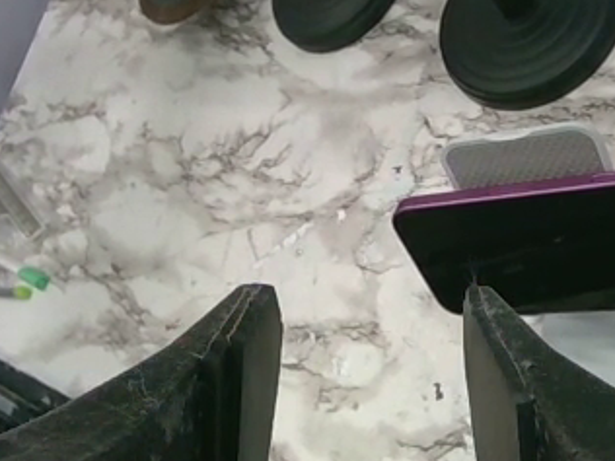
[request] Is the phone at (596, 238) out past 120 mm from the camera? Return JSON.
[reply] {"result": true}
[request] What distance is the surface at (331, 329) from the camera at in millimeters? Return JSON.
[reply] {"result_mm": 459}
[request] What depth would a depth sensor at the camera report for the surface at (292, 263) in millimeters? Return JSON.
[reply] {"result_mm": 494}
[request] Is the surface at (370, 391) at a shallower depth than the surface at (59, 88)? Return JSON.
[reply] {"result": true}
